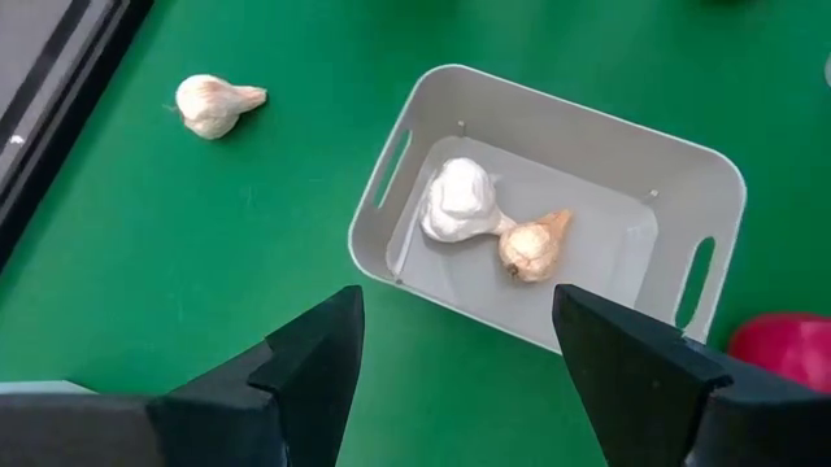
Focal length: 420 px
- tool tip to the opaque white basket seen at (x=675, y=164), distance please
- I estimate 21.4 centimetres.
